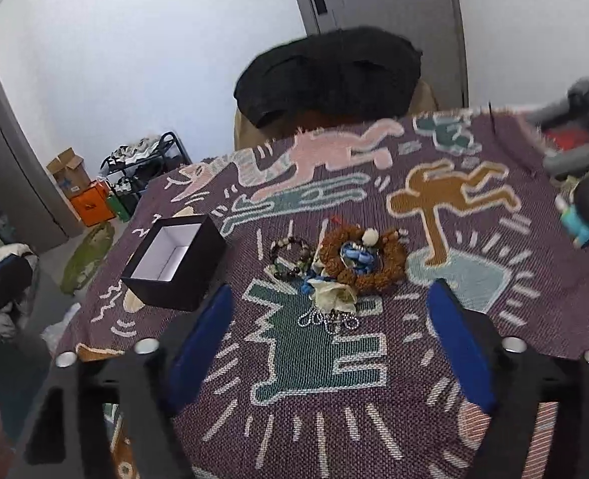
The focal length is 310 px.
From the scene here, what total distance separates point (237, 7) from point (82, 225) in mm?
2342

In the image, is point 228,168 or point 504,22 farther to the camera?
point 504,22

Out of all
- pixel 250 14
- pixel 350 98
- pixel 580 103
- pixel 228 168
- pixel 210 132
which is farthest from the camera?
pixel 210 132

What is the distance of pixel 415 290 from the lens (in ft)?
0.961

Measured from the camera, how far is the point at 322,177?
48.3 centimetres

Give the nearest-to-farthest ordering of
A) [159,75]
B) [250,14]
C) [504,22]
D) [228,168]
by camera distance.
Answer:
[228,168], [504,22], [250,14], [159,75]

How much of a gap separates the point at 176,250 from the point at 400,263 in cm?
33.6

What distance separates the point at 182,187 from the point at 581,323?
68.4cm

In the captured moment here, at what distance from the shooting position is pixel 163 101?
69.06 inches

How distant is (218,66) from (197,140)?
548mm

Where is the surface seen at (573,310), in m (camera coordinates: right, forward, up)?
(0.260, 0.199, -0.080)

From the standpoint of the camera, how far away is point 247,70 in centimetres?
72.9

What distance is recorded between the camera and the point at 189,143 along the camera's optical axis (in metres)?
1.974

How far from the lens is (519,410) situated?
4.8cm

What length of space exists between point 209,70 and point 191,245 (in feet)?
5.380

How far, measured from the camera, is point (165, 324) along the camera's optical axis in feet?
1.199

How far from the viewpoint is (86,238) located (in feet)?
7.616

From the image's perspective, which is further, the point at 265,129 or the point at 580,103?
the point at 265,129

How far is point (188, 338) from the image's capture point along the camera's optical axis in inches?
3.37

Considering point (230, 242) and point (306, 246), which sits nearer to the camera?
point (306, 246)

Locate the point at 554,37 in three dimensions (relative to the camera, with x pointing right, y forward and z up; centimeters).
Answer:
(82.3, 55.7, 62.6)

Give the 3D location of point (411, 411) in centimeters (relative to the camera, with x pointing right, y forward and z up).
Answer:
(9.0, 21.2, -14.5)

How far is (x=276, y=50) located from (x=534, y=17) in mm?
917
